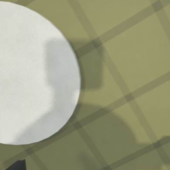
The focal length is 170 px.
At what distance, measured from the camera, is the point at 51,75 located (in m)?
0.113

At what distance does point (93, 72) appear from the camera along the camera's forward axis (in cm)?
11.2

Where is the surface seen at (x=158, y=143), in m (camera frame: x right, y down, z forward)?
(0.053, 0.042, 0.118)

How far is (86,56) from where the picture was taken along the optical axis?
0.362 feet

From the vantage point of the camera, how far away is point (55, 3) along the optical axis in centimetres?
10.5

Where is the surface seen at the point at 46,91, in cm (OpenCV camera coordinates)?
(-2.4, 0.4, 11.7)

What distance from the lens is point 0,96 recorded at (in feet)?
0.403

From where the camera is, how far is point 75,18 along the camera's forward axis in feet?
0.346

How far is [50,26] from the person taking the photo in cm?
10.5

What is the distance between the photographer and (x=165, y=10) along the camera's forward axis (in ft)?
0.313

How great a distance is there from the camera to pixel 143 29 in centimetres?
10.0

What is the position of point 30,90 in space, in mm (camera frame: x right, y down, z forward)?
(-34, 4, 118)
